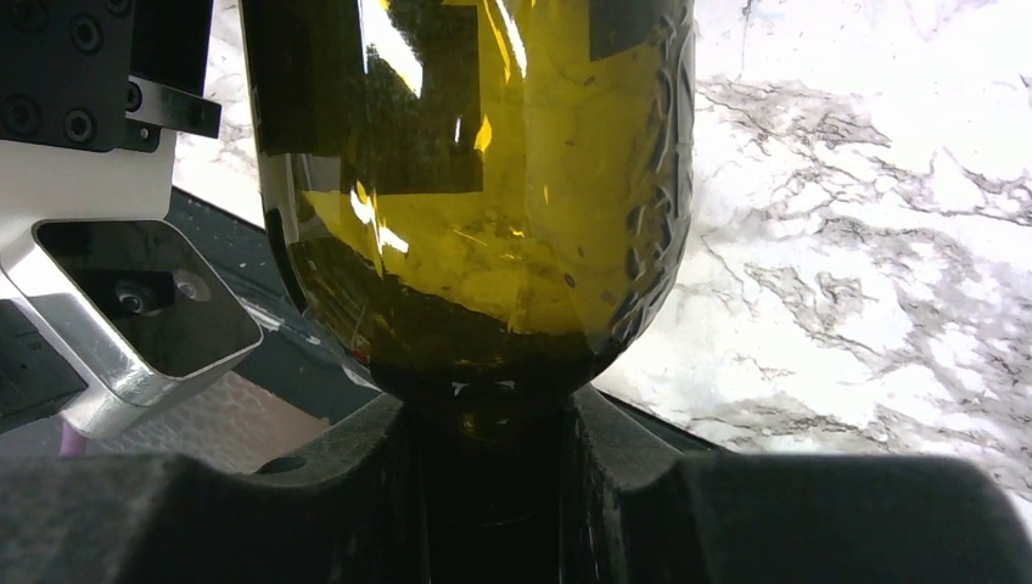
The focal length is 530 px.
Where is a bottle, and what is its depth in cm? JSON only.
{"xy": [475, 122], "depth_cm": 7.7}
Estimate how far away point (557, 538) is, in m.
0.118
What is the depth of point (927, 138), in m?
0.286
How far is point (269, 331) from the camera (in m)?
0.422
